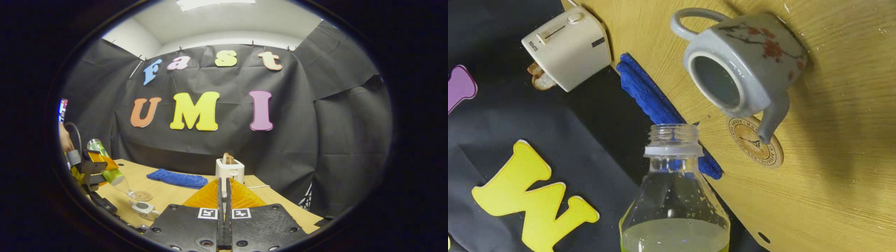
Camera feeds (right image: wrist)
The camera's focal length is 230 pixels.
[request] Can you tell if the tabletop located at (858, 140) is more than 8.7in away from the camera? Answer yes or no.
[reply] no
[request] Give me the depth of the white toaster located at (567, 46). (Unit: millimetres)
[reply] It's roughly 350mm from the lens.
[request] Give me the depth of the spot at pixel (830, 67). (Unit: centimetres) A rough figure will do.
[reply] Roughly 11cm.
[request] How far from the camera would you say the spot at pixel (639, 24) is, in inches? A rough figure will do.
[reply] About 11in.
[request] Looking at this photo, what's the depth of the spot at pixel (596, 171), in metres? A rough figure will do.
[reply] Roughly 0.56m from the viewpoint.
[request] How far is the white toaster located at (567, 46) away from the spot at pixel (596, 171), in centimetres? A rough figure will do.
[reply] I get 36cm.
